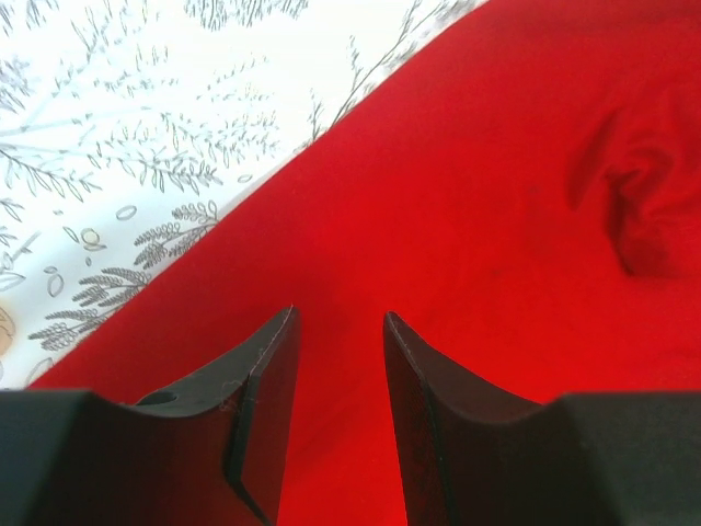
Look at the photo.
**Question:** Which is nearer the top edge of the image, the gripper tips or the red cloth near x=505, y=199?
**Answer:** the red cloth near x=505, y=199

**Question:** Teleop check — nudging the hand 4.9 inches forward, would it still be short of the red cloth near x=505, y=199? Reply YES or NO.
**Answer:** NO

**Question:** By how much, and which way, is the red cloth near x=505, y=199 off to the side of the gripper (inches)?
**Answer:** 2.9 inches right

